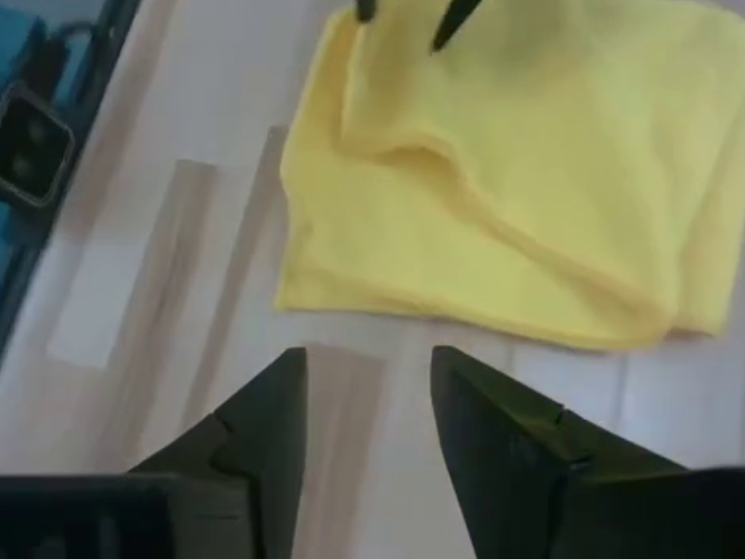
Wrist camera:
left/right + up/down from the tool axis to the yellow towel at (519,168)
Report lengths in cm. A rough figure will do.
8 to the right, 2 up
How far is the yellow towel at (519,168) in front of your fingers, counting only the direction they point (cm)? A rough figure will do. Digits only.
15
